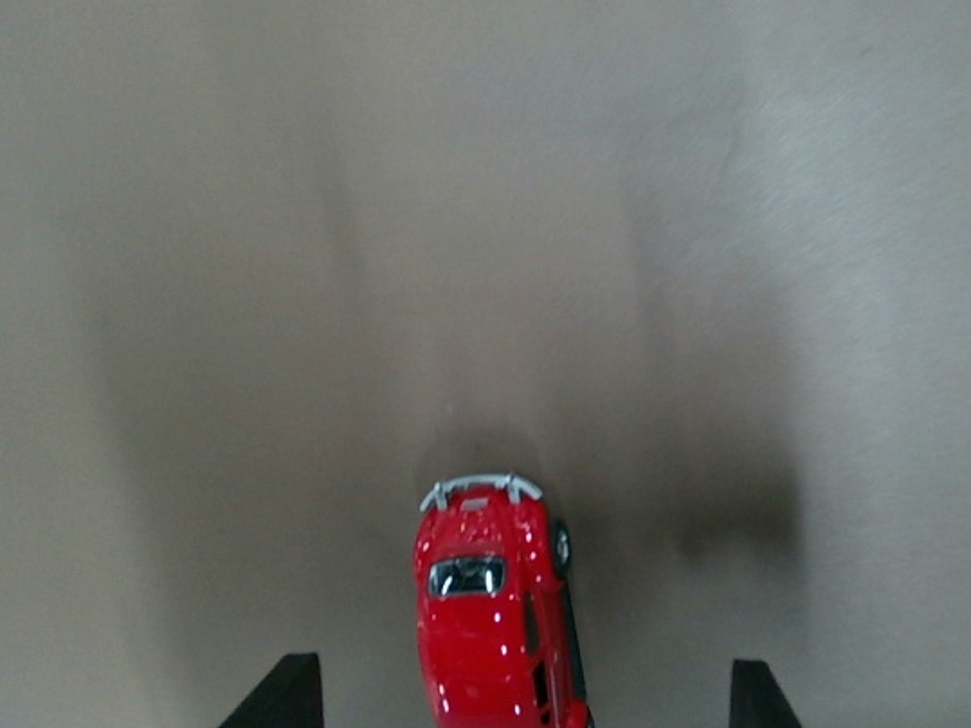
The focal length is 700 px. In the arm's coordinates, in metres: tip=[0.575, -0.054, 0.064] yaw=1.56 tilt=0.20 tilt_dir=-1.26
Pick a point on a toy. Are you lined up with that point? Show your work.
Toy: pixel (499, 662)
Spot straight below the gripper: (583, 566)
Error right in the picture ≈ -0.018 m
Error up in the picture ≈ -0.014 m
Picture right, in the arm's axes = (cos(yaw), sin(yaw)) = (cos(1.56), sin(1.56)) = (0.011, 1.000)
Picture up, in the arm's axes = (-sin(yaw), cos(yaw)) = (-1.000, 0.011)
Move = error right · picture right + error up · picture up = -0.018 · (0.011, 1.000) + (-0.014) · (-1.000, 0.011) = (0.014, -0.018) m
Target = tip + move = (0.575, -0.054) + (0.014, -0.018) = (0.589, -0.072) m
Distance to move = √(0.014² + (-0.018)²) = 0.023 m
Lined up (within 0.02 m)? 0.023 ≥ 0.02, so no
